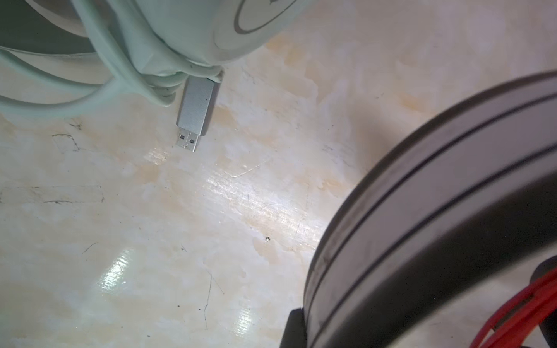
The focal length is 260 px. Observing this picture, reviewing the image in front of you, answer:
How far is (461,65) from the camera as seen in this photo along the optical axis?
146 mm

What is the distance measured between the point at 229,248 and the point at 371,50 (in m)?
0.17

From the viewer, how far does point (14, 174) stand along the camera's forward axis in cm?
19.4

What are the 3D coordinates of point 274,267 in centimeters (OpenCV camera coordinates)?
(-0.2, 7.2, 21.5)

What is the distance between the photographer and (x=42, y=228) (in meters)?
0.21

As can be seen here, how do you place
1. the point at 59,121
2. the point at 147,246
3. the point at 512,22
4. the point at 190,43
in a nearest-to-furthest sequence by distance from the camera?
the point at 190,43, the point at 512,22, the point at 59,121, the point at 147,246

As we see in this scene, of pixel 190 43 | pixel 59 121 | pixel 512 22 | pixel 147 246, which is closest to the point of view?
pixel 190 43

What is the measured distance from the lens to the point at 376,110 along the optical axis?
160mm

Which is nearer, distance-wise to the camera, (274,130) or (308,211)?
(274,130)

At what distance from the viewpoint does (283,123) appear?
0.17m

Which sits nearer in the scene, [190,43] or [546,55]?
[190,43]

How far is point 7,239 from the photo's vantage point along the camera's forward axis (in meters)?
0.22

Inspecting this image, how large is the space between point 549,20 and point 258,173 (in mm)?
196

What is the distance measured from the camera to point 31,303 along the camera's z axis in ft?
0.79

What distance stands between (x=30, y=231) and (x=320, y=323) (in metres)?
0.24

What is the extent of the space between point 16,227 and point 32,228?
0.033 feet

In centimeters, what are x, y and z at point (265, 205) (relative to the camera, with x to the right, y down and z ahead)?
(-0.8, 2.2, 19.2)

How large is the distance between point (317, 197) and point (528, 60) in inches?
6.09

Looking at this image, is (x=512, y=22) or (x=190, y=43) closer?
(x=190, y=43)

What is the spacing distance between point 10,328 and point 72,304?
64mm

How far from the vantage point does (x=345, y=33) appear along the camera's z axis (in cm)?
14.5

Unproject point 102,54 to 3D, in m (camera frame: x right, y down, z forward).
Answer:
(-0.058, -0.038, 0.096)

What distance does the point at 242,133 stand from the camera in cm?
17.2
